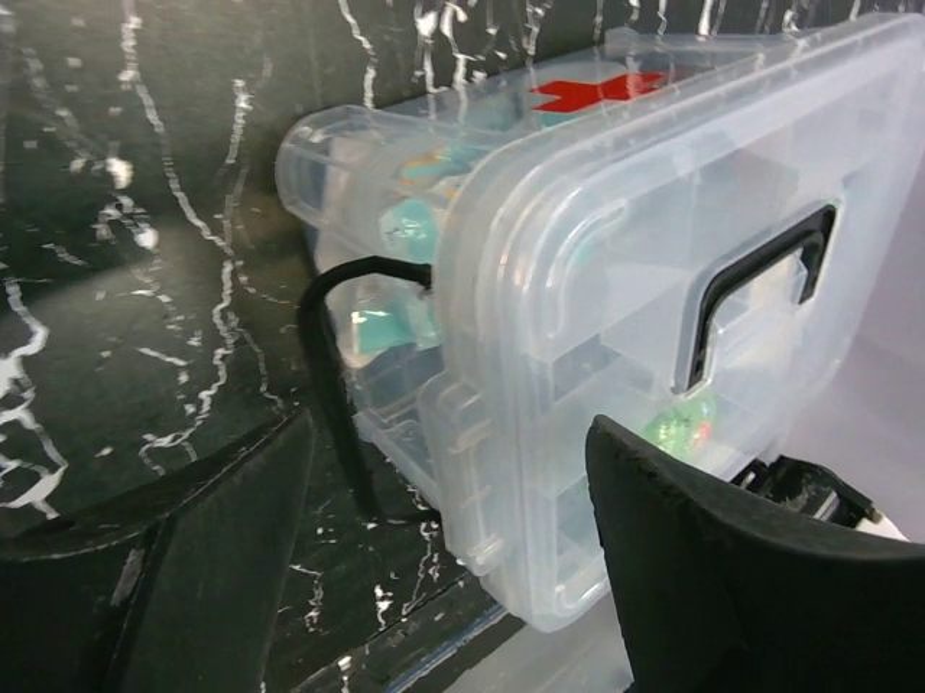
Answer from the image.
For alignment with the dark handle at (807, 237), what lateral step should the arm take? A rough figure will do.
118 millimeters right

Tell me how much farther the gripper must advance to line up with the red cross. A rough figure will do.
128 millimeters

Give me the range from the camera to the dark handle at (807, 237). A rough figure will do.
185 millimeters

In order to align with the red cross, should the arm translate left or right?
Right

